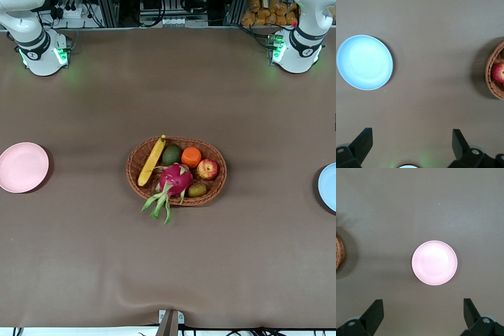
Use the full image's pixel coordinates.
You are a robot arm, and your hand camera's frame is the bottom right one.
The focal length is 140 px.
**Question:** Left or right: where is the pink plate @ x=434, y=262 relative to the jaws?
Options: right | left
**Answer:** right

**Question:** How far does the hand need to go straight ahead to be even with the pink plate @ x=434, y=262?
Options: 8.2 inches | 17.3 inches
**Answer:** 17.3 inches

